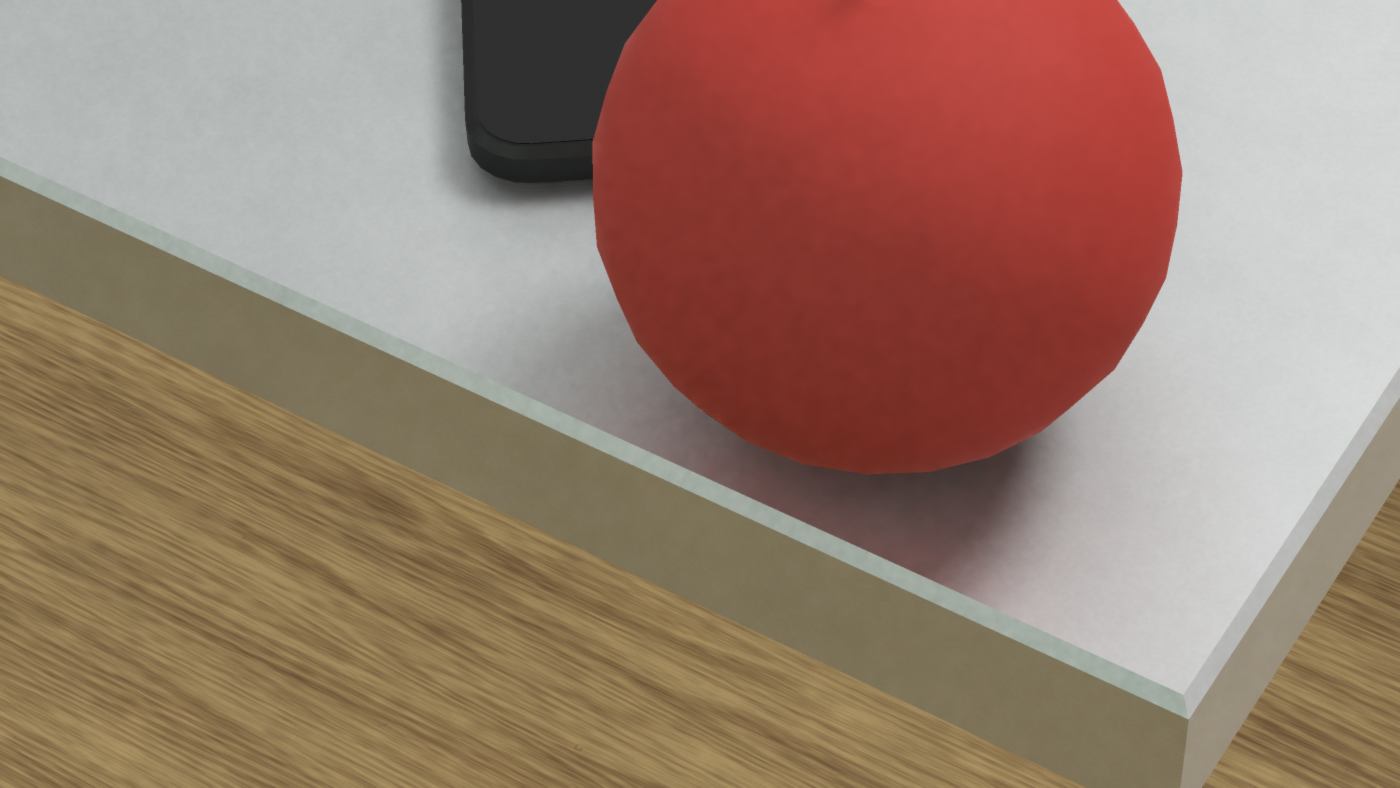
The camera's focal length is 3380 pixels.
**Find the distance between the spot at pixel (908, 663) and the camera. In cm, please. Leave out the unit.**
49

**Am I right that the spot at pixel (1190, 174) is closer to the camera than the spot at pixel (794, 761), or not? Write 1 for yes and 0 for no.**
1

**quick q: the spot at pixel (860, 435) farther from cam than the spot at pixel (1188, 187)? Write 1 for yes and 0 for no.**
0

**How far from the spot at pixel (1190, 174) is the spot at pixel (422, 181), in cm? Leave out the unit.**
12

